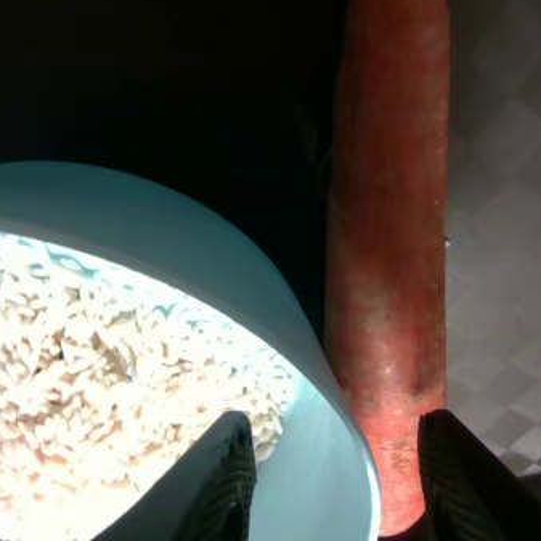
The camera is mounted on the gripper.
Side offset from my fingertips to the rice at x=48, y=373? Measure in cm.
I'd say 5.9 cm left.

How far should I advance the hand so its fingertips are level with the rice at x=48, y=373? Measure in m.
Around 0.015 m to go.

